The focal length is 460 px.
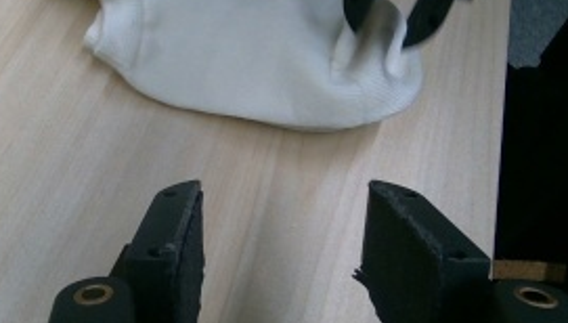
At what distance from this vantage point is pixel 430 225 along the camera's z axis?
82mm

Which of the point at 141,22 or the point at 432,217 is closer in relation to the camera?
the point at 432,217

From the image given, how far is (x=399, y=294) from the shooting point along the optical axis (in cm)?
8.6

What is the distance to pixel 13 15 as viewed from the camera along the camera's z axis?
17.1 centimetres

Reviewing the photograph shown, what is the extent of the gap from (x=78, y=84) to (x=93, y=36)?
20mm

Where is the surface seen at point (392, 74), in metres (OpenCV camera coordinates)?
(0.038, -0.030, 0.167)

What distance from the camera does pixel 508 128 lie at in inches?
12.32

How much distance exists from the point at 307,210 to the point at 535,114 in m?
0.23

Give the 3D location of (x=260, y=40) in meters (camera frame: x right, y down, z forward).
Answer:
(-0.010, -0.047, 0.182)

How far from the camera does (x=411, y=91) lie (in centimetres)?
17.4

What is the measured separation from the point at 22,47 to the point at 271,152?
0.10 meters

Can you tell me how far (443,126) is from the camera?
0.19 metres

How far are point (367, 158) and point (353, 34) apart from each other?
0.04 metres

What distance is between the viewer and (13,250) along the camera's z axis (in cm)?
13.4

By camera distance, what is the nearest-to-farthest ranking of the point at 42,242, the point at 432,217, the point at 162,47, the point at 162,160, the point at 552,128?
the point at 432,217
the point at 42,242
the point at 162,160
the point at 162,47
the point at 552,128

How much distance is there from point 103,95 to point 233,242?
0.07 m

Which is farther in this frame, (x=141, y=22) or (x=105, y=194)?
(x=141, y=22)

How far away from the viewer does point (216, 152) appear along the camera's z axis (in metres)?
0.16

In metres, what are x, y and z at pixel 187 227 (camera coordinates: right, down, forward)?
(-0.018, 0.012, 0.084)

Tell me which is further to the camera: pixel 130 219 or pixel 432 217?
pixel 130 219

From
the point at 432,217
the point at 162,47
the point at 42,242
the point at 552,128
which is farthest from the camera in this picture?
the point at 552,128

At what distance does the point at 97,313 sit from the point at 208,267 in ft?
0.28

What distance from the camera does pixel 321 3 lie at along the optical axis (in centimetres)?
18.8
